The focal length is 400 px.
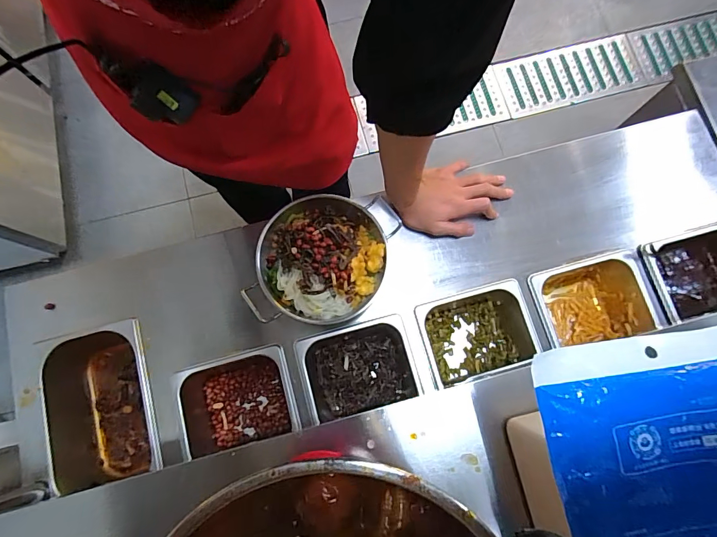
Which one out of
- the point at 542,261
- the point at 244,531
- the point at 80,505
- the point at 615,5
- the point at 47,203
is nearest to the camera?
the point at 244,531

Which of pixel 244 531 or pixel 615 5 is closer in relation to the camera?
pixel 244 531

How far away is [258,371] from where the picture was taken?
0.670 metres

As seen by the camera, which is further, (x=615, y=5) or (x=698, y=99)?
(x=615, y=5)

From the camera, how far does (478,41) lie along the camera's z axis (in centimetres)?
34.5

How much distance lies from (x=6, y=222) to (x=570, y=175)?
4.607 feet

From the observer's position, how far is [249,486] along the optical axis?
240mm

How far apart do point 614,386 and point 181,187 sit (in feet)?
4.861

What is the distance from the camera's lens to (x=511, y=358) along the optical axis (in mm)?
663

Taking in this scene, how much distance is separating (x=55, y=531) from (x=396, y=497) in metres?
0.465

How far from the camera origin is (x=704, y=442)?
29.2 centimetres

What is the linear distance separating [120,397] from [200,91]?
508 millimetres

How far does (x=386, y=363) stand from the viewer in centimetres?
67.1

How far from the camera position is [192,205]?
144.3 cm

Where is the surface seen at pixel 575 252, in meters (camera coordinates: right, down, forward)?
(0.347, -0.026, 0.639)

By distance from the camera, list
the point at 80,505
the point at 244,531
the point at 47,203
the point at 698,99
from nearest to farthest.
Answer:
the point at 244,531 → the point at 80,505 → the point at 698,99 → the point at 47,203

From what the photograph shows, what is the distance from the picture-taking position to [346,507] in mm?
262

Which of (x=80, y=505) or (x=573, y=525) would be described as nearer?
(x=573, y=525)

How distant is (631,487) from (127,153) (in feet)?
5.465

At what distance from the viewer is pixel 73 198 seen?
1.417 meters

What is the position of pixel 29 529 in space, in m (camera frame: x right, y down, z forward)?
(-0.385, 0.305, 0.468)

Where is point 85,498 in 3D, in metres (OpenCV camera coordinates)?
(-0.354, 0.299, 0.519)

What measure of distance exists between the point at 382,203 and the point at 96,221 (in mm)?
1273
